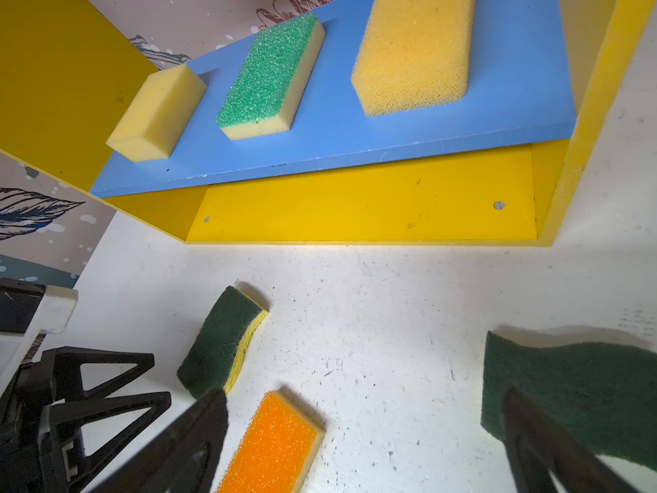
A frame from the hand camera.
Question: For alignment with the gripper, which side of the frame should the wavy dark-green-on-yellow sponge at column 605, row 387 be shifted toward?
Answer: left

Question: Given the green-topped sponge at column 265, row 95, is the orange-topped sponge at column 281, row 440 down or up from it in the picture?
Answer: down

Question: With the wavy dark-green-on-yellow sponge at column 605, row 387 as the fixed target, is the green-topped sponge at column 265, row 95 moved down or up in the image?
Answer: down

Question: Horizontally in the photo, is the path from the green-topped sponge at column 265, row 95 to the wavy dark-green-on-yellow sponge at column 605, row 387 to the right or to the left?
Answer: right

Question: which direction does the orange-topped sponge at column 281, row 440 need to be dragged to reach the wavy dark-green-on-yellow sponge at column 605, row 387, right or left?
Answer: right

